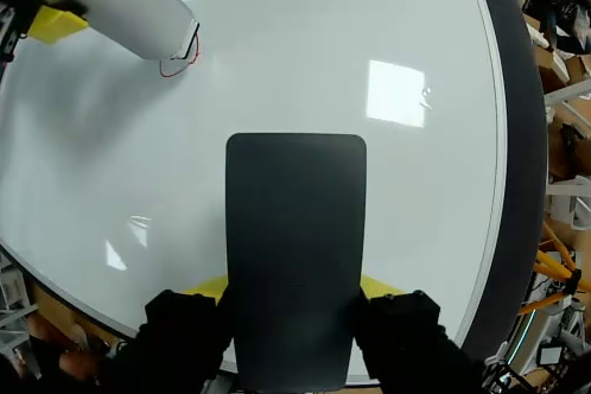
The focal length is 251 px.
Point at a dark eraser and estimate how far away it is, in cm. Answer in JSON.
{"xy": [296, 256], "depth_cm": 8.7}
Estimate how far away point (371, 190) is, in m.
0.196
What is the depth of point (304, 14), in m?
0.195
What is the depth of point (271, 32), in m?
0.197
